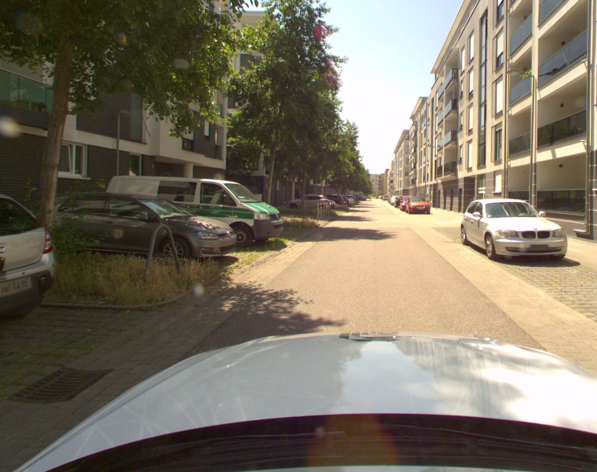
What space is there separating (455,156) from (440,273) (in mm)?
30844

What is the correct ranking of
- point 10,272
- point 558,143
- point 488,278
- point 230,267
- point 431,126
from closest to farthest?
point 10,272 < point 488,278 < point 230,267 < point 558,143 < point 431,126

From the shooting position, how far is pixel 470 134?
25.9 m

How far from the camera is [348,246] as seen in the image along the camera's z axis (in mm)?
10766

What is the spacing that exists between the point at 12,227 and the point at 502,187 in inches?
827

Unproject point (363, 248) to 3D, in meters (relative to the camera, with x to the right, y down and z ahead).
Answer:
(1.92, 0.35, 10.26)

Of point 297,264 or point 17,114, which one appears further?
point 17,114

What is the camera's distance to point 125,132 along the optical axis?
54.2ft

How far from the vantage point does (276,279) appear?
23.0 ft

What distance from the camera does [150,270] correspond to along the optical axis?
701cm

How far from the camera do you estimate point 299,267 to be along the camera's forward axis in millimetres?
7987

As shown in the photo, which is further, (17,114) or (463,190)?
(463,190)

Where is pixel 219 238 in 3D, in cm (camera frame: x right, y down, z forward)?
(-164, 1, 848)

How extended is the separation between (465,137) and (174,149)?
21.7m

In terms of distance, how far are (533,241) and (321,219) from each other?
1568 cm

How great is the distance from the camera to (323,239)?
40.9ft

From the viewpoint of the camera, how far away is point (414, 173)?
65.1 m

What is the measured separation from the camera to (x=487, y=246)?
8203 mm

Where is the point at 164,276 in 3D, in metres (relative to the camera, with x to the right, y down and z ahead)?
(-2.06, 0.60, 6.44)

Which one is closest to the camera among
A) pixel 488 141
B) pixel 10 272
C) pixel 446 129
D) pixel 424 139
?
pixel 10 272

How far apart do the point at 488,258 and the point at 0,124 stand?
13.7 metres

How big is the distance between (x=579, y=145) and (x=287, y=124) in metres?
12.4

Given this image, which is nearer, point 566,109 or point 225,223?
point 225,223
